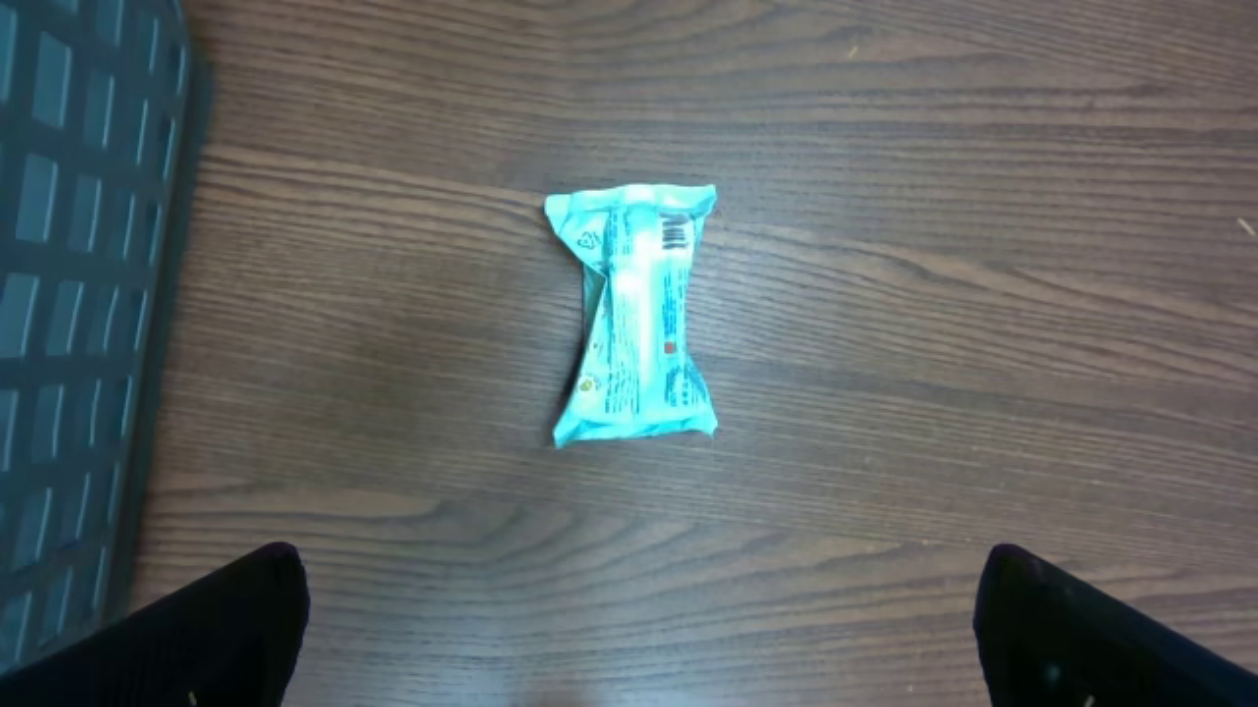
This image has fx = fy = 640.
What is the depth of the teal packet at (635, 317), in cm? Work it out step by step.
Physical span ≈ 12.4 cm
Edges: (630, 185), (640, 436)
Span in the image = √((640 - 630)² + (436 - 185)²) = 251 px
Depth = focal length × physical span / span in the image = 640 × 12.4 / 251 = 31.6 cm
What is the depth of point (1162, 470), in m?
0.375
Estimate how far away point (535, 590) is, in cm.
33.3
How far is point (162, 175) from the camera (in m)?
0.283
